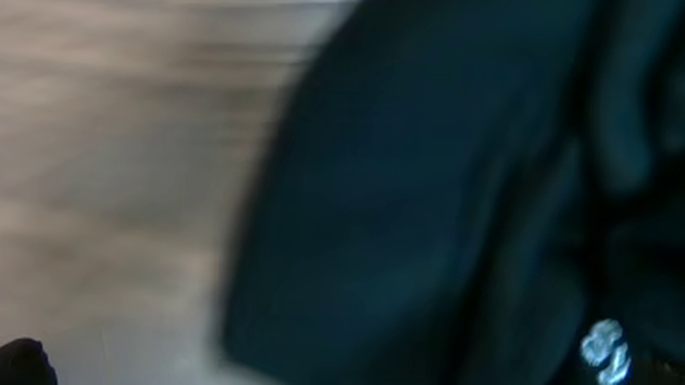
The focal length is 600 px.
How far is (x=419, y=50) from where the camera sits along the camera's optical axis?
161 mm

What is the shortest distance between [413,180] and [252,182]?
4.4 centimetres

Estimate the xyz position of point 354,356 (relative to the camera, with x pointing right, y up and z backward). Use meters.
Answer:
(0.003, -0.045, -0.168)

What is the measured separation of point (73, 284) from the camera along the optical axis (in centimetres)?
16.5

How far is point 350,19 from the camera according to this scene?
0.527 feet

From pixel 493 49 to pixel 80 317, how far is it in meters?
0.134

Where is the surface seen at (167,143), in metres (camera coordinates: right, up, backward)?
(-0.047, 0.013, -0.162)

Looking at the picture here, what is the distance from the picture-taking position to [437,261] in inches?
6.55

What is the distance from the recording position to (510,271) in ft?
0.550

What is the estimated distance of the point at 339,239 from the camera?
0.540 feet

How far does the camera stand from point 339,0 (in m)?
0.160

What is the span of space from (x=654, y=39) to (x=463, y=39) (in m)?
0.053

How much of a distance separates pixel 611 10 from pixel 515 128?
0.042m

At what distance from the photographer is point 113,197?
0.163 metres

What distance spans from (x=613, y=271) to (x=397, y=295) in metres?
0.060

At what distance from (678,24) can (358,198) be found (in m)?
0.100

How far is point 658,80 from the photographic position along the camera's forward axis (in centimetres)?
16.4

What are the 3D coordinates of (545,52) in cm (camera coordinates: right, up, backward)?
(5.6, 3.9, -16.4)
